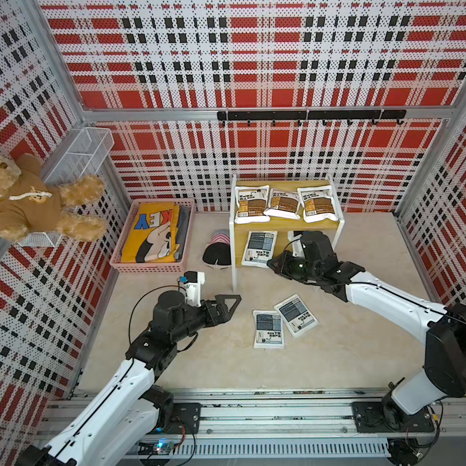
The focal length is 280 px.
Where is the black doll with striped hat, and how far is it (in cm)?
(217, 254), 98.9 cm
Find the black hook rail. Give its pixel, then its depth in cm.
(249, 117), 90.5 cm
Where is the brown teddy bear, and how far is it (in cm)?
(14, 189), 54.7 cm
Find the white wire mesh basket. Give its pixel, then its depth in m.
(83, 148), 0.915 m
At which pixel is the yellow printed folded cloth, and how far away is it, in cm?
(153, 235), 106.1 cm
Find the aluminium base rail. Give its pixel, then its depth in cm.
(343, 429), 73.8 cm
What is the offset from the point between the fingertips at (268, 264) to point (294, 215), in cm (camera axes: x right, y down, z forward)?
6.5, -13.5, -9.7
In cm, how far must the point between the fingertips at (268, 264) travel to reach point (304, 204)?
20.6
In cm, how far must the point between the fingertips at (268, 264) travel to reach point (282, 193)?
20.9
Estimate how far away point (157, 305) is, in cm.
59.2
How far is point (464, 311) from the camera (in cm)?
46.4
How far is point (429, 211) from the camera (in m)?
1.09
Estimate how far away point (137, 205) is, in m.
1.17
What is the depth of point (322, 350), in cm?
87.3
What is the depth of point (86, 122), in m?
0.91
